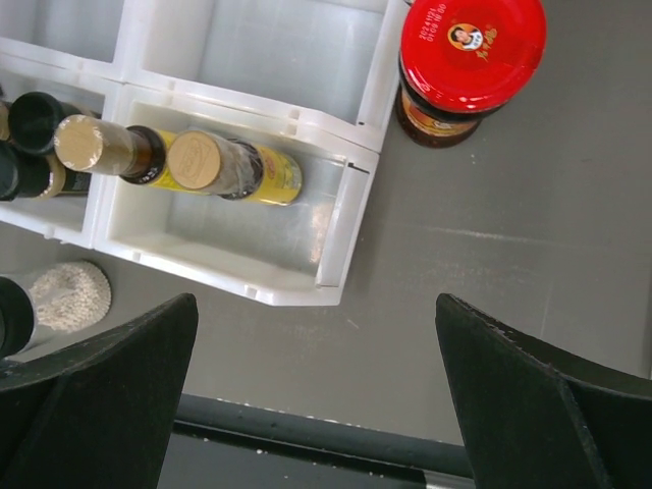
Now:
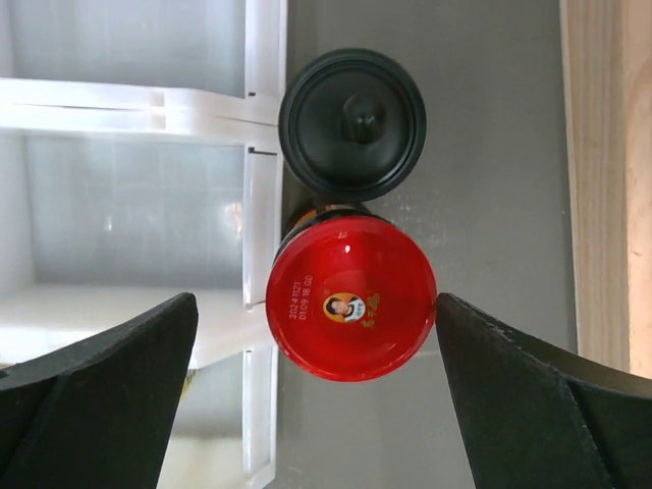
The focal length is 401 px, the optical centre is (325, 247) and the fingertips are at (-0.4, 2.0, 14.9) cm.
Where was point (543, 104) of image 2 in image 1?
out of view
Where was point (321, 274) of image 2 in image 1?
[453, 5]
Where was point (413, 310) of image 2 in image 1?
[521, 50]
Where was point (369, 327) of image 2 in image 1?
[482, 58]
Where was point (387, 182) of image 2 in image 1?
out of view
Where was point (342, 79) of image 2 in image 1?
out of view
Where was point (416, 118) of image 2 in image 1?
out of view
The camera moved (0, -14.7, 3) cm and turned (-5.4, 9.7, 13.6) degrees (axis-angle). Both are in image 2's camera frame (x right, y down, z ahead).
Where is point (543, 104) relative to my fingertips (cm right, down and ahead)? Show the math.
Match in image 1: out of view, so can't triangulate
Estimated depth ≈ 27.1 cm
Right of the camera ≈ 14.9 cm
Down from the camera ≈ -9.8 cm
From the fingertips = (right, down, depth) - fingertips = (14.9, -9.8, 27.1) - (-0.4, 2.0, 14.9) = (15.3, -11.8, 12.2) cm
Would closing now pinch that exact spot? no
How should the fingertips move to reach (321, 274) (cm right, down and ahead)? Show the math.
Match in image 1: (453, 5)
Lens distortion: small
Corrected for the turn = (453, 5) rotated by (5.4, -9.7, -13.6) degrees = (322, -59)
Parallax in y = -59 - 274 = -333 px
Pixels from centre = -59 - 247 = -306 px
Depth = (focal length × move down - pixels from centre × move ahead) / parallax = (401 × (-14.7) - (-306) × 3) / (-333) = (-5894.7 - (-918)) / (-333) = -4976.7 / (-333) = 14.9 cm
Right of the camera = (x - centre x) × depth / focal length = (321 - 325) × 14.9 / 401 = -0.1 cm
Down from the camera = (y - centre y) × depth / focal length = (274 - 247) × 14.9 / 401 = 1.0 cm
From the fingertips = (right, down, depth) - fingertips = (-0.1, 1.0, 14.9) - (-0.4, 2.0, 14.9) = (0.3, -1.0, 0.0) cm
Would closing now pinch that exact spot? maybe
